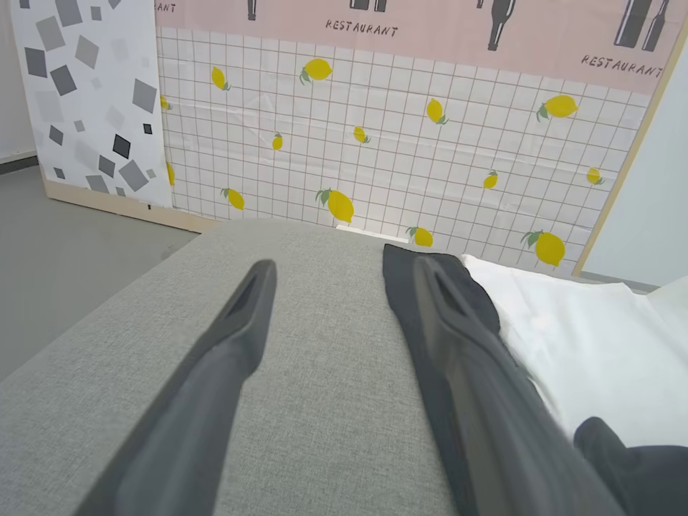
Which is at a greater distance from the camera, the point at (x=9, y=297) or the point at (x=65, y=135)?
Answer:
The point at (x=65, y=135), it's more distant.
farther from camera: the point at (x=198, y=175) or the point at (x=401, y=338)?
Answer:
The point at (x=198, y=175) is farther.
dist the point at (x=65, y=135) to the point at (x=401, y=338)? In cm, please.
Answer:
The distance is about 138.5 cm.
How far into the scene is the point at (x=139, y=239), counting from the camera? In cm, please.
Answer:
Its depth is about 114.6 cm.
Is the point at (x=63, y=449) further back in the scene than the point at (x=340, y=104)? (yes/no)
Answer:
no
